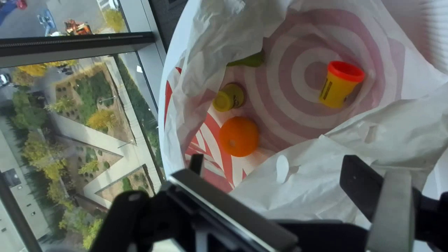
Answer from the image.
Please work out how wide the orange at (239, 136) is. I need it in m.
Approx. 0.077 metres.
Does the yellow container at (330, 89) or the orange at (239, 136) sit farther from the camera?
The orange.
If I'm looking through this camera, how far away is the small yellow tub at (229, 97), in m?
Approx. 0.455 metres.
